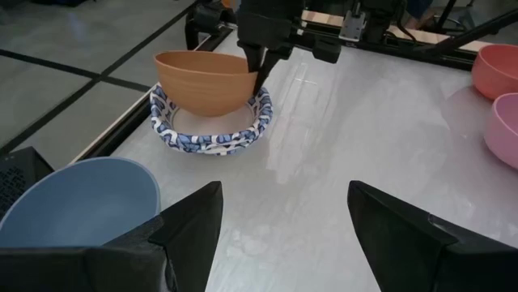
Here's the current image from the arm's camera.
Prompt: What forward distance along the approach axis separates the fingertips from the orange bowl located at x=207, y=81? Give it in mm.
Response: 256

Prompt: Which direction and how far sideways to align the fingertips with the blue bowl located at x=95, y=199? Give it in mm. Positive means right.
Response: -222

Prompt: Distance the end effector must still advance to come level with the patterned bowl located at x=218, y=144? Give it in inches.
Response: 10

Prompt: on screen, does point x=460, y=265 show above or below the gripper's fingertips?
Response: below

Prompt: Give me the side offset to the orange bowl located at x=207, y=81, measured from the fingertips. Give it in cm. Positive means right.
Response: -8

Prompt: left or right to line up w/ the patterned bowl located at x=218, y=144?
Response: left

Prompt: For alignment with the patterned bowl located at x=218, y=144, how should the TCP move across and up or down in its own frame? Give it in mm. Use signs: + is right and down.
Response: (-71, 65)

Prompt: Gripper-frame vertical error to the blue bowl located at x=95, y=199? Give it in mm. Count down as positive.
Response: 118

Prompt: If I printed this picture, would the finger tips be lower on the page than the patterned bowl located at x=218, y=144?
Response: yes

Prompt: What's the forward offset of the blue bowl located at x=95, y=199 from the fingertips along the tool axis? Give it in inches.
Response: 8

